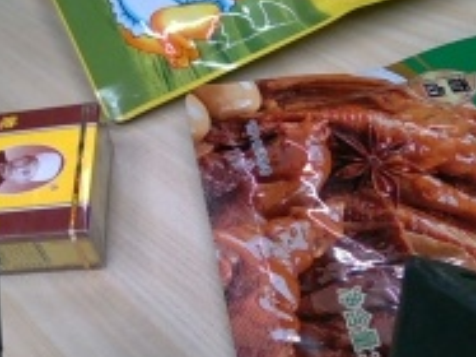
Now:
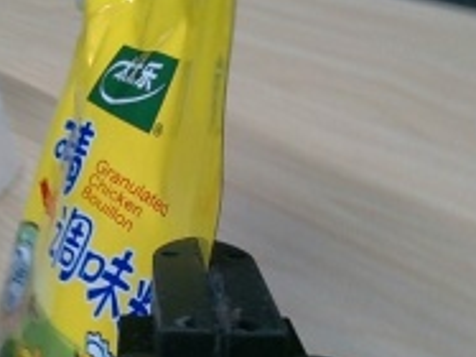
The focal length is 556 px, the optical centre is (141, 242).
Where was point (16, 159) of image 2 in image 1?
out of view
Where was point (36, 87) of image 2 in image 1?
out of view
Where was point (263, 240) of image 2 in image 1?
out of view
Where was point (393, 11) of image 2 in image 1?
out of view
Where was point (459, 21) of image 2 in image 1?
out of view
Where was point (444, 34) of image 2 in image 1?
out of view
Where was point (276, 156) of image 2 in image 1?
out of view
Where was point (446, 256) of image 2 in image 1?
out of view
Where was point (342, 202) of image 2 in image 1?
out of view
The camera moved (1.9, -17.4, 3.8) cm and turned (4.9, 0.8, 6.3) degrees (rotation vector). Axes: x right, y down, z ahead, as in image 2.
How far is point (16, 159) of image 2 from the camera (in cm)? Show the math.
In image 1: out of view, so can't triangulate
Estimated depth ≈ 33.4 cm
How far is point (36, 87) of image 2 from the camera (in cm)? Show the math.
In image 1: out of view, so can't triangulate
Estimated depth ≈ 39.4 cm
